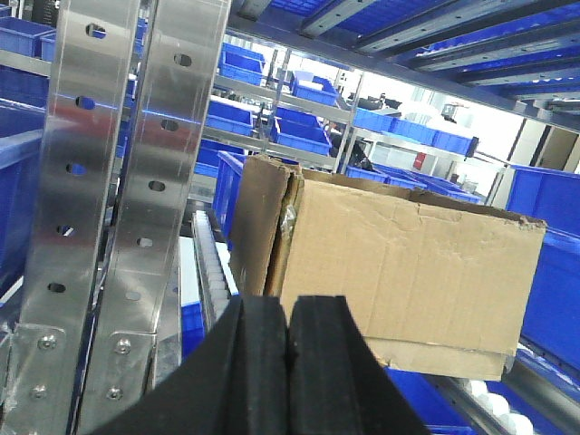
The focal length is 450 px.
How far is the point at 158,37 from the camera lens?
0.309 m

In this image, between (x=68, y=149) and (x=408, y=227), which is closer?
(x=68, y=149)

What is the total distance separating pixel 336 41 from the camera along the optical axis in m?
0.982

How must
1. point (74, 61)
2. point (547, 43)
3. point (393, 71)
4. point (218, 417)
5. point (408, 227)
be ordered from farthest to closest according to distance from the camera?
point (393, 71), point (547, 43), point (408, 227), point (74, 61), point (218, 417)

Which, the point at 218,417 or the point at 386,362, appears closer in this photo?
the point at 218,417

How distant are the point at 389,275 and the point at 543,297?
38.5 centimetres

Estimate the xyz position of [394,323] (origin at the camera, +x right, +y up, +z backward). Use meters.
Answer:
(0.121, -0.132, -0.472)

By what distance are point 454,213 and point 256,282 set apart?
0.713ft

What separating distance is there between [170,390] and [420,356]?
1.554 ft

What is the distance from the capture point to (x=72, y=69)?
30.0 centimetres

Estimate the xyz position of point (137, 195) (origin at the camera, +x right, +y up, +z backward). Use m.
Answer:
(-0.109, 0.002, -0.347)

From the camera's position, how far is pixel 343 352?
89mm

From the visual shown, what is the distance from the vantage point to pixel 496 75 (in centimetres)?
98.5

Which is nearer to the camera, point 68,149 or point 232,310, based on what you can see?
point 232,310

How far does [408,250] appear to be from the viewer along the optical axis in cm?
46.1

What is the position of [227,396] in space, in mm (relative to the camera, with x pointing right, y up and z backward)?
(-9, -34, -76)

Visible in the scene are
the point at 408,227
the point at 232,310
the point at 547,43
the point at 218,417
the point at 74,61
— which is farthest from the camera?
the point at 547,43

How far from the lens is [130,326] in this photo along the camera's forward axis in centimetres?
38.3

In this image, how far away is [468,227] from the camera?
474 mm

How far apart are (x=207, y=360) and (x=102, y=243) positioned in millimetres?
290

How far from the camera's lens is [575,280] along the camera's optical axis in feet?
2.103

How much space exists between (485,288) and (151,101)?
15.54 inches

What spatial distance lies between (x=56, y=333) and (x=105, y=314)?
38 millimetres
